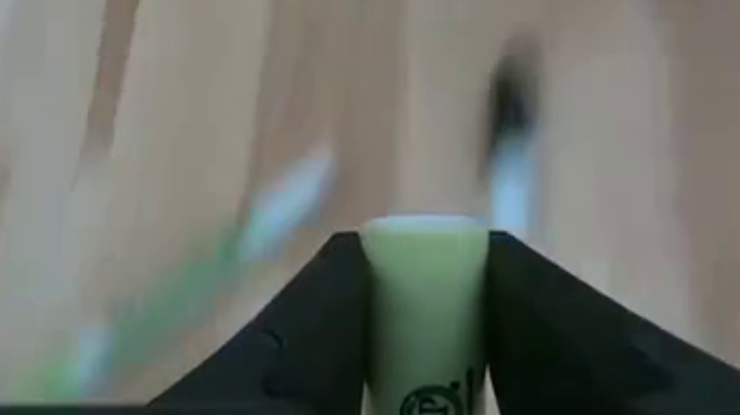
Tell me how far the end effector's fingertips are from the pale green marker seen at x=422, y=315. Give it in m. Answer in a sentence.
The gap between the jaw tips and the pale green marker seen at x=422, y=315 is about 0.018 m.
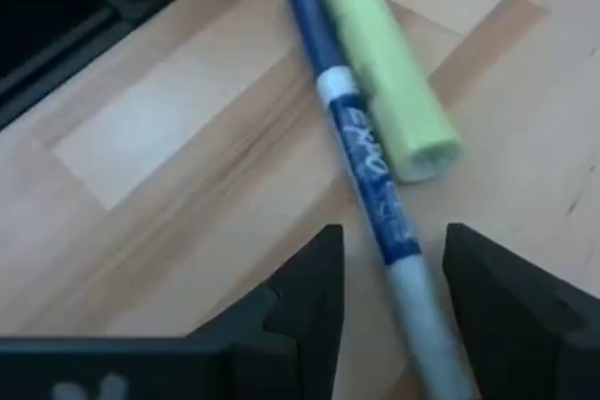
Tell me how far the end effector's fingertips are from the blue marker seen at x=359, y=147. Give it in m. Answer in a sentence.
The gap between the jaw tips and the blue marker seen at x=359, y=147 is about 0.024 m.
